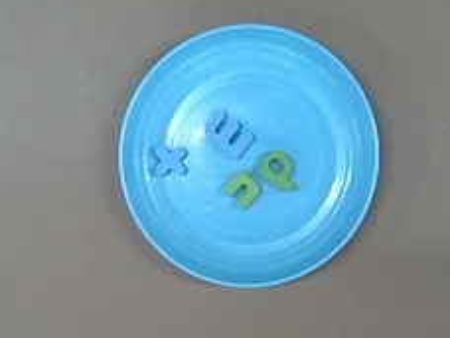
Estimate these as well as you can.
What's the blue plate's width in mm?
202 mm
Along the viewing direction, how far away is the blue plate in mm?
614 mm
